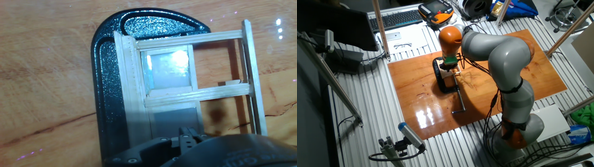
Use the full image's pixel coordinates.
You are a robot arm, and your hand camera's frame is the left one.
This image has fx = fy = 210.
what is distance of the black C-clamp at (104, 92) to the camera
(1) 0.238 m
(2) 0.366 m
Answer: 1
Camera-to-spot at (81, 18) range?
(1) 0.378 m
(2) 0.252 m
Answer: 2
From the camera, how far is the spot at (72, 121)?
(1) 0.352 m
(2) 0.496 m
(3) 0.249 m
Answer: 3
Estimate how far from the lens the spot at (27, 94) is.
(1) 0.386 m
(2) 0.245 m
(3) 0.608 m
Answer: 2
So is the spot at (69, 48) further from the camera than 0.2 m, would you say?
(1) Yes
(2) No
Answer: 1
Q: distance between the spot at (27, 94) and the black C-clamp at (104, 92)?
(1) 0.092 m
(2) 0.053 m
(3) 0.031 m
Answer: 1
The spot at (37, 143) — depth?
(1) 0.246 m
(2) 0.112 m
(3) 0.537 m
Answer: 1
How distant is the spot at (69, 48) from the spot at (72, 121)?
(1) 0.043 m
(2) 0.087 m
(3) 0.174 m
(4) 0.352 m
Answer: 2
